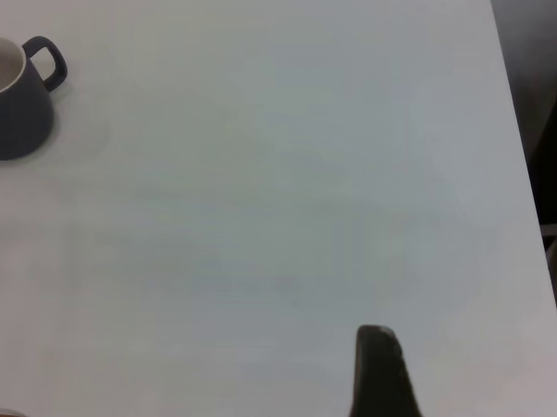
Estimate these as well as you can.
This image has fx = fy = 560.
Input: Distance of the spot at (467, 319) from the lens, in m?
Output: 0.482 m
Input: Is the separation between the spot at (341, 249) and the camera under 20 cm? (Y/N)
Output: N
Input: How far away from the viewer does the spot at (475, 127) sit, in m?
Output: 0.588 m
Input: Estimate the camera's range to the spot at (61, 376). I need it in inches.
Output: 17.3 in
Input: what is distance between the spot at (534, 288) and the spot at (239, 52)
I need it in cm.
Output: 38.1 cm
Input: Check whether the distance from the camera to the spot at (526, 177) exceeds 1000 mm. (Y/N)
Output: N
